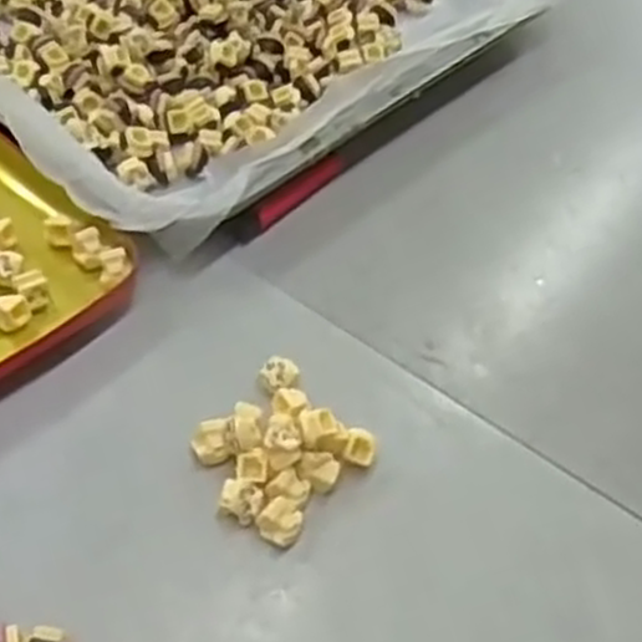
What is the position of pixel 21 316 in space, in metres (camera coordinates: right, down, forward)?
(-0.121, -0.002, 0.376)

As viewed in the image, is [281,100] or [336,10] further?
[336,10]

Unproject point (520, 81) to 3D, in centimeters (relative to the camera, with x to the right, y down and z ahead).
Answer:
(11.4, -13.8, 57.4)

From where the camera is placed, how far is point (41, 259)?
0.41m

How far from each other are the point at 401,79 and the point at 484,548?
0.26m

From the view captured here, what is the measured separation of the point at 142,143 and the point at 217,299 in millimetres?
86

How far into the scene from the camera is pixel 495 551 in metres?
0.36

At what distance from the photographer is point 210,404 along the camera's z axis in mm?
380

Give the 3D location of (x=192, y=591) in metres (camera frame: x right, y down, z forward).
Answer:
(-0.045, 0.095, 0.326)

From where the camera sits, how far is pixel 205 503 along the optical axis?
34.8 cm

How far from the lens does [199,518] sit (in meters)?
0.34

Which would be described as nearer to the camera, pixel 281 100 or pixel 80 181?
pixel 80 181

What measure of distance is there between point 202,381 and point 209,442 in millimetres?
39

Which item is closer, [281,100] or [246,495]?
[246,495]

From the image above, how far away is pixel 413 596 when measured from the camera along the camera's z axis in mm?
343

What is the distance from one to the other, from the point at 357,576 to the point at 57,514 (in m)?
0.11

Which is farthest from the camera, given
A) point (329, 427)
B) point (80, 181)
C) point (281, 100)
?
point (281, 100)

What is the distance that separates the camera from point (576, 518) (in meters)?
0.38

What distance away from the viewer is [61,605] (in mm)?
308

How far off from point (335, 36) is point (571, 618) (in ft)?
1.14

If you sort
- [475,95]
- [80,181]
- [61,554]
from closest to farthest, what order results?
[61,554] → [80,181] → [475,95]

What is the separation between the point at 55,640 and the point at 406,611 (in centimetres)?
12.6

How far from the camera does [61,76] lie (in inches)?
18.78
